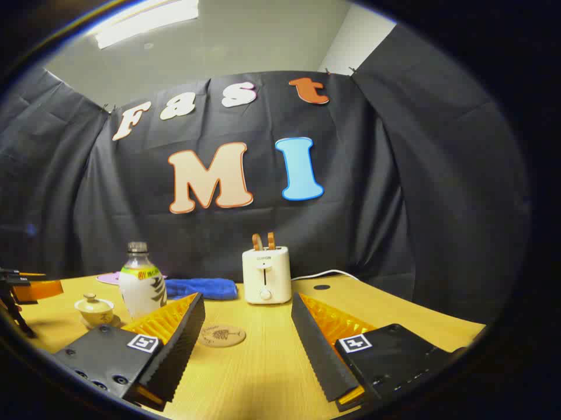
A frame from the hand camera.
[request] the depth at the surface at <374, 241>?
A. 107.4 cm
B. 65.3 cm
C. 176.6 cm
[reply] B.
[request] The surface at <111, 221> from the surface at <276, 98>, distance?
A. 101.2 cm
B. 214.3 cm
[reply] A.
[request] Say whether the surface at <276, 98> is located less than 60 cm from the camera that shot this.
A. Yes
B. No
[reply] B.
